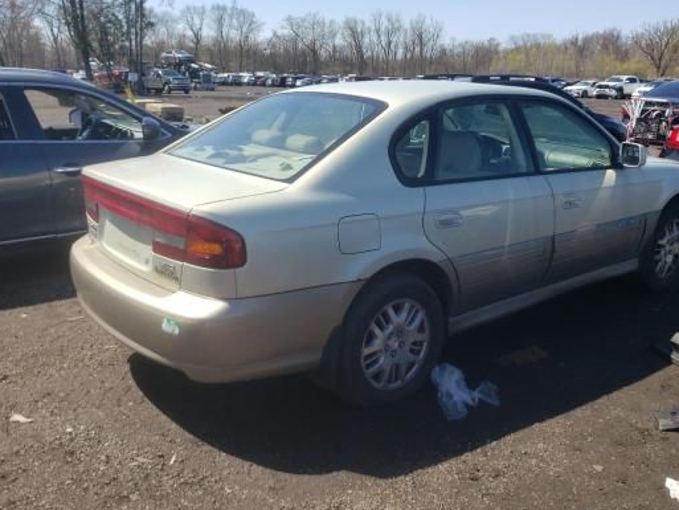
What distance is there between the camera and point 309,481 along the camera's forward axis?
9.29ft

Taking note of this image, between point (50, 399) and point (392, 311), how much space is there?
1869mm

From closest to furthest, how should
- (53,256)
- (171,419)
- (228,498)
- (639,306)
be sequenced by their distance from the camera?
1. (228,498)
2. (171,419)
3. (639,306)
4. (53,256)

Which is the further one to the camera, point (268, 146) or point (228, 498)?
point (268, 146)

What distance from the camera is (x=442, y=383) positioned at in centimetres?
360

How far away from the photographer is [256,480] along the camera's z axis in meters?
2.84

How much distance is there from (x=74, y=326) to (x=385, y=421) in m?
2.35

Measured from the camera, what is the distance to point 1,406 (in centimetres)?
343

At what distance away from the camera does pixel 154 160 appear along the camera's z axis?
375 centimetres

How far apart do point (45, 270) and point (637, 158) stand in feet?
15.9

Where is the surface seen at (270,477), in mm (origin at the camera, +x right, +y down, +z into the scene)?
(-299, 969, 2853)

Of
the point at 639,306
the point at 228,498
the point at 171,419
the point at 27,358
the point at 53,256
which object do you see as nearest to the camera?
the point at 228,498

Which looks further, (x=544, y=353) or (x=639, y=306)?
(x=639, y=306)

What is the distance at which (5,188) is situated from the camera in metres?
4.97

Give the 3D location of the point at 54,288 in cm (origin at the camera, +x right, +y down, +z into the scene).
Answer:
(-225, 26, 521)

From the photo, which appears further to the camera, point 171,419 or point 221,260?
point 171,419

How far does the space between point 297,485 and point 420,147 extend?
1.80 m

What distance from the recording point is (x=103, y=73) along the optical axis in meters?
49.7

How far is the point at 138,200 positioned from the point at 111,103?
2.99 metres

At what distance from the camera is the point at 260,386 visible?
364cm

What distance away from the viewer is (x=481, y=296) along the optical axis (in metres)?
3.75

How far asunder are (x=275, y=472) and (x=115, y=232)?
1.47 metres

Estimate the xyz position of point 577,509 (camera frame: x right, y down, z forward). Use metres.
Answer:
(0.99, 1.05, 2.67)
